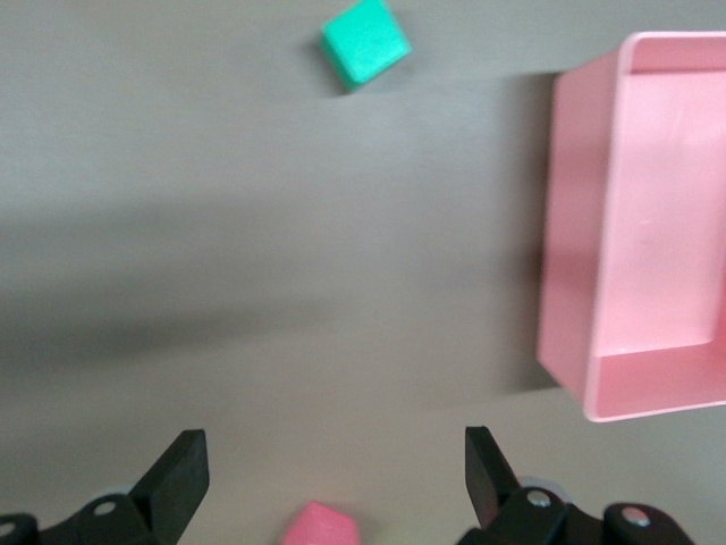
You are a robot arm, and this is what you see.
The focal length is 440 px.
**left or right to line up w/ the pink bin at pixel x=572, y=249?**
right

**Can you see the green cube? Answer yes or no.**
Yes

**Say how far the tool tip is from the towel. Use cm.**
Not in frame

